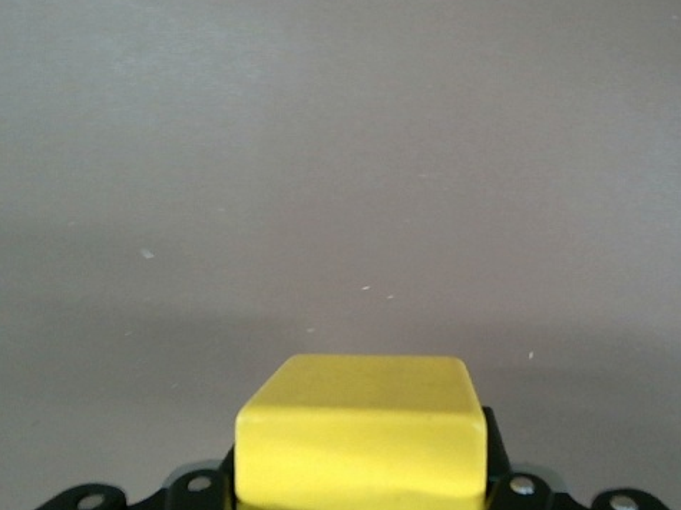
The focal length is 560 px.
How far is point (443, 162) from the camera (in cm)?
27.3
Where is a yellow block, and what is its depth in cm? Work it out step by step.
Pixel: (362, 449)
Edges: (235, 466), (485, 466)
Span in pixels = 485 - 235 = 250 px
Physical span: about 5.0 cm
Distance = focal length * physical span / span in pixels = 560 * 5.0 / 250 = 11.2 cm
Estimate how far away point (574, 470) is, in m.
0.29
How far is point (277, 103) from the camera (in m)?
0.27
